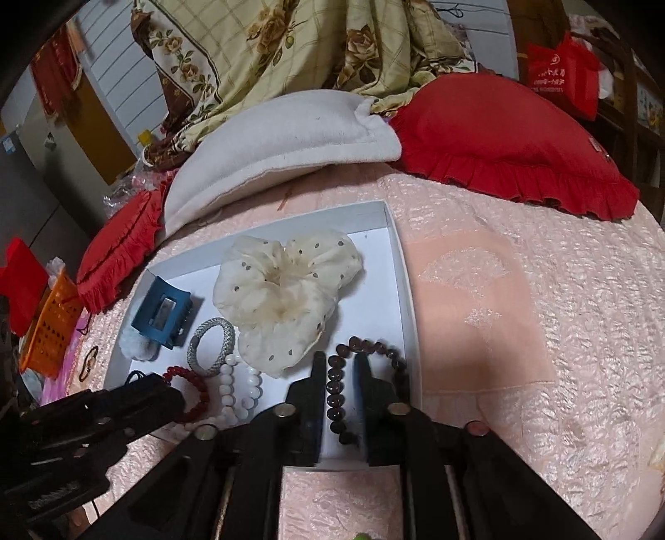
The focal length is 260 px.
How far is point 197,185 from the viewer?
1.033 feet

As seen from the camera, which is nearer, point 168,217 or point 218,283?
point 218,283

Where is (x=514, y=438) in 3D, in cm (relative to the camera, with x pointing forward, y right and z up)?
(11.2, 11.2, -9.0)

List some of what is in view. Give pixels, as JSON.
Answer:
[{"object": "dark bead bracelet", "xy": [335, 386]}]

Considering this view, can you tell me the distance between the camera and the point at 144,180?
684mm

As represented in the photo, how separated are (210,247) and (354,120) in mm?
233

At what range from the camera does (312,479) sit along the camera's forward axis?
0.14m

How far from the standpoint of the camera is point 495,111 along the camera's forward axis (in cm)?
20.7

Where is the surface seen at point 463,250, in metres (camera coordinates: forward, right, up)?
(0.195, 0.109, 0.038)

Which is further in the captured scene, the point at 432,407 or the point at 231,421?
the point at 231,421

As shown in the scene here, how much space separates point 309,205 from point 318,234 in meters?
0.11

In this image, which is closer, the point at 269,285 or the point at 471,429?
the point at 471,429

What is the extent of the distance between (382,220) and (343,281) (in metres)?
0.09

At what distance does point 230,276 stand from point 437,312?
0.558 feet

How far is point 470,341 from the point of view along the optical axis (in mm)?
157

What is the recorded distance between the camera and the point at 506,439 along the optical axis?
0.11 metres

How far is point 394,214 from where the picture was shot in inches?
9.58

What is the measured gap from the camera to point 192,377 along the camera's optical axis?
0.20 meters
